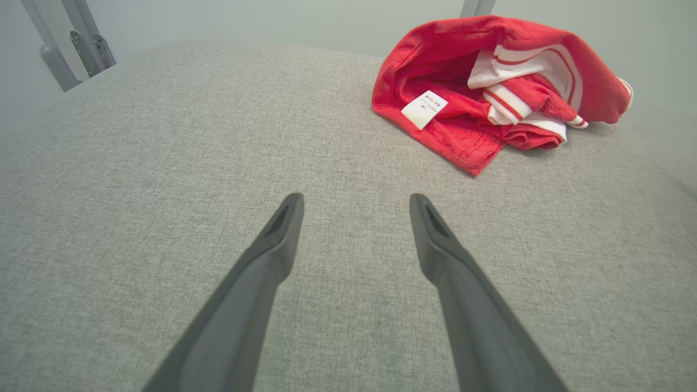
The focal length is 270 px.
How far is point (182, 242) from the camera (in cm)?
15.4
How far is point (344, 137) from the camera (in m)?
0.228
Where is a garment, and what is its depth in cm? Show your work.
Location: (524, 82)
Edges: (391, 120), (591, 49)
Size in pixels = sqrt((591 - 391)^2 + (120 - 49)^2) = 212 px
Actual size: about 18.0 cm
Depth = focal length * actual size / size in pixels = 270 * 18.0 / 212 = 22.9 cm
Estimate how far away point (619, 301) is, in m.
0.152
